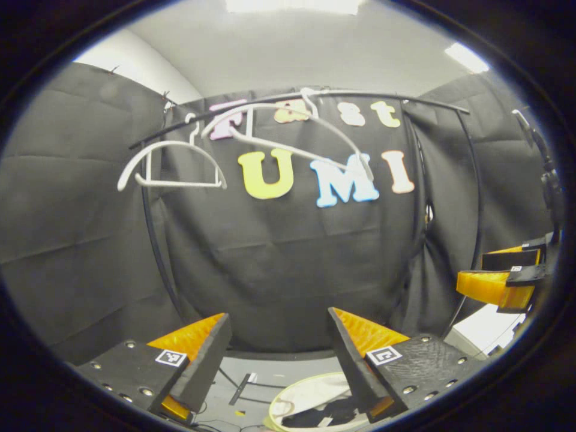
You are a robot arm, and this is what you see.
Query: Estimate how far from the lens pixel (207, 273) is. [millimeters] Return JSON.
Result: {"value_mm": 659}
Query: How far away from the viewer does pixel (281, 240) sit? [millimeters] Return JSON.
Result: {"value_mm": 665}
Query: Estimate the camera's range to pixel (246, 291). [millimeters] Return JSON.
Result: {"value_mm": 671}
